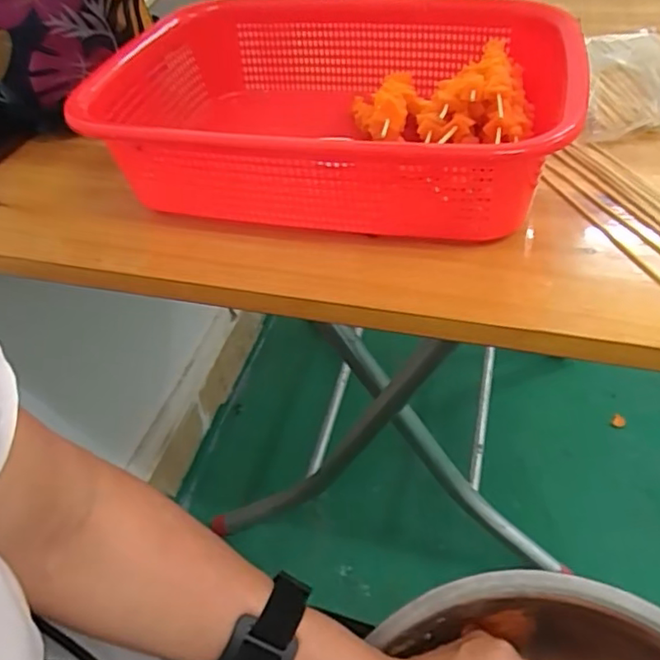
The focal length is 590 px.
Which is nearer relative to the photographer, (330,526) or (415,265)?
(415,265)

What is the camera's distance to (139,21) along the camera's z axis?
0.517 meters

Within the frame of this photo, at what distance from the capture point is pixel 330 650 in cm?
34.1

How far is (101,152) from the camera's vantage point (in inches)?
19.84

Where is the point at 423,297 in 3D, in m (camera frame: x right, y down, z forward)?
(0.056, -0.020, 0.355)

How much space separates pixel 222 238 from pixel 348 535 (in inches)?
29.46

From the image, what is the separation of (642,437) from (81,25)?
41.68 inches

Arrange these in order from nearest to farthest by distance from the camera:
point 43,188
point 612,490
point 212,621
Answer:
point 212,621
point 43,188
point 612,490

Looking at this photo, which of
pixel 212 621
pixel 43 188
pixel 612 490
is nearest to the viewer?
pixel 212 621

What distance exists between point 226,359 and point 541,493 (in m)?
0.624

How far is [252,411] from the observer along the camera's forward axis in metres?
1.212

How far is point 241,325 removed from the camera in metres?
1.192

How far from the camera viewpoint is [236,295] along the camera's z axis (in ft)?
1.245

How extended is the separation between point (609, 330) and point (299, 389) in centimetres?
94.6

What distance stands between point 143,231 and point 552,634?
0.370 metres

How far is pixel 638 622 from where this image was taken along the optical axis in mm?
327

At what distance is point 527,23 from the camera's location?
1.439 feet

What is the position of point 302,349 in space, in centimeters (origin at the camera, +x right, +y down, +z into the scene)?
(-5.7, 3.9, 127.8)

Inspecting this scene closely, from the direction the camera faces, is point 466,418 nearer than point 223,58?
No

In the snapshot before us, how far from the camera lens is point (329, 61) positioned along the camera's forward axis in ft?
1.731

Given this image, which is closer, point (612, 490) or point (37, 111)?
point (37, 111)

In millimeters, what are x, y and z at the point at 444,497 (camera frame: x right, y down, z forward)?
(191, 274, 1006)

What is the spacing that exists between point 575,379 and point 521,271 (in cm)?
87.8
